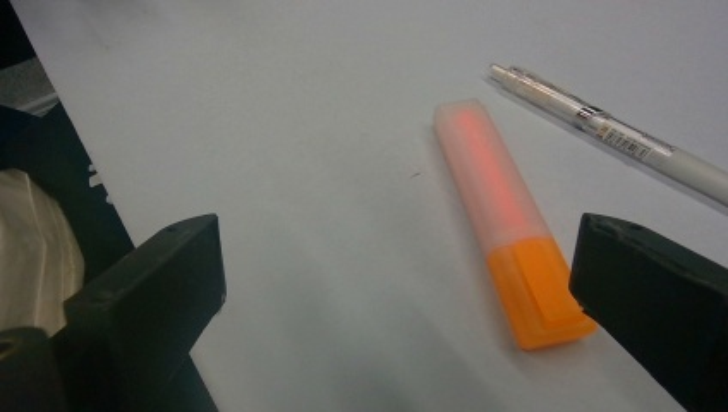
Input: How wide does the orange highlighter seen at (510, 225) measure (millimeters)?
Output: 27 mm
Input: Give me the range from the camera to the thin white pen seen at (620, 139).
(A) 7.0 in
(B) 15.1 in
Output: (A)
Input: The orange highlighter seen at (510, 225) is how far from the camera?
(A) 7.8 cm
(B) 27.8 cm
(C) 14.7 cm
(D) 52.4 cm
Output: (C)
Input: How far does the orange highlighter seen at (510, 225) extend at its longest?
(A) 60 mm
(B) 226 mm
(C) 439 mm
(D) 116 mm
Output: (D)
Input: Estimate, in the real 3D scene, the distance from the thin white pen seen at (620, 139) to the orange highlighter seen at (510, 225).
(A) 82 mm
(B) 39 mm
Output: (A)
